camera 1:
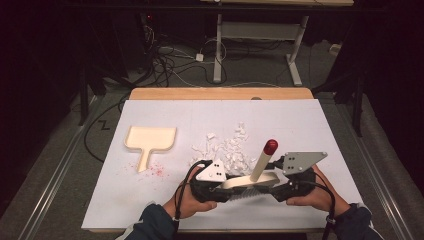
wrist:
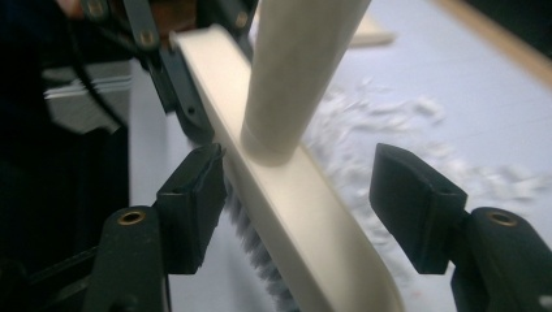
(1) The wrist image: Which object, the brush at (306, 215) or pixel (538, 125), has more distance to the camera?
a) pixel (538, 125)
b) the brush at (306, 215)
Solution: a
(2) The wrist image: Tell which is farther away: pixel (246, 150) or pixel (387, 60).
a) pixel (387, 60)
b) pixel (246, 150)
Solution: a
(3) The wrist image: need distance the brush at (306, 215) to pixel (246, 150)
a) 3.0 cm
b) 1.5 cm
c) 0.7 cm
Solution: a
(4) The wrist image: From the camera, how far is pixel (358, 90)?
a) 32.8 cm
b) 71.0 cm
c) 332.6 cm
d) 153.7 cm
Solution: a
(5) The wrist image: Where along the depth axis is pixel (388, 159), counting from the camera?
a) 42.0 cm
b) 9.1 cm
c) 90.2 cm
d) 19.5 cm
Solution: b
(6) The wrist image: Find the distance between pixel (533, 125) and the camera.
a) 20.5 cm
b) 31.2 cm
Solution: b
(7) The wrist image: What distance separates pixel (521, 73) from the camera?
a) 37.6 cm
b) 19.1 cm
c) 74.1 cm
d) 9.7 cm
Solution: a
